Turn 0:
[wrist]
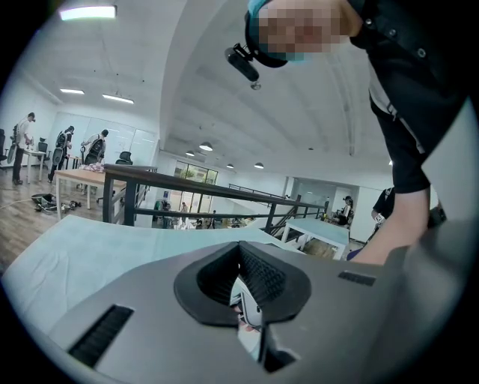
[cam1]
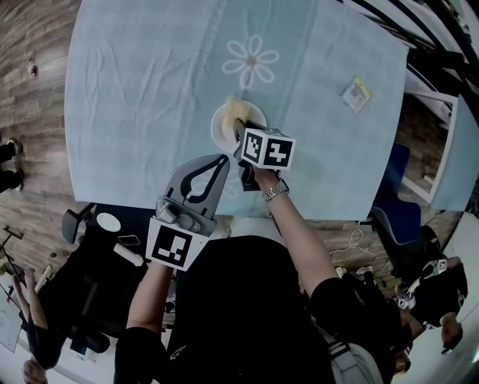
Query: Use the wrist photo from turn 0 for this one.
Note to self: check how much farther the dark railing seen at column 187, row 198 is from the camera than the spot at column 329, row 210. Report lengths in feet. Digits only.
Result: 5.4
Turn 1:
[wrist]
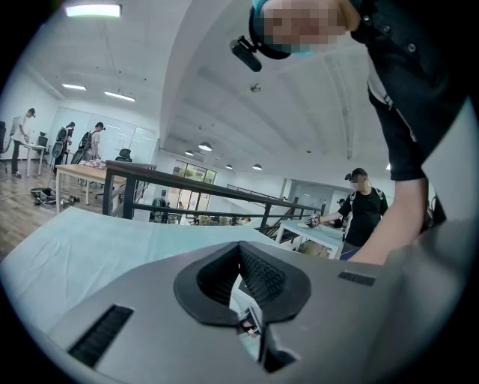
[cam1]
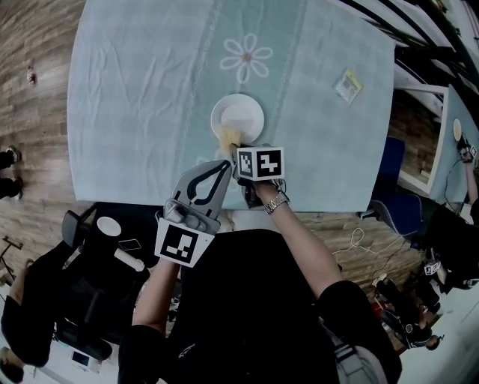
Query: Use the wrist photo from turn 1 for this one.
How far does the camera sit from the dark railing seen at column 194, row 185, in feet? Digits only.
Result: 2.4
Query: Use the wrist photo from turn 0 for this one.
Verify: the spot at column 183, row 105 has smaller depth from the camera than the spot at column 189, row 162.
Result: Yes.
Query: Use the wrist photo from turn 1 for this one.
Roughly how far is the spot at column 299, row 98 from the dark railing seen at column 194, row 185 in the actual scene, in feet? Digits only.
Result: 10.3
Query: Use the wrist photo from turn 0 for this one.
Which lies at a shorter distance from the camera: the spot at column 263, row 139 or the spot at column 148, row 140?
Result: spot at column 148, row 140
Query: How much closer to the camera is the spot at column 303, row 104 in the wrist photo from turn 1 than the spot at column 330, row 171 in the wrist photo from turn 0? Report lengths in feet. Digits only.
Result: 6.1
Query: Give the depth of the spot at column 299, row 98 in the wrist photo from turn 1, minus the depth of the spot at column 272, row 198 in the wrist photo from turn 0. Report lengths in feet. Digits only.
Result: 3.2
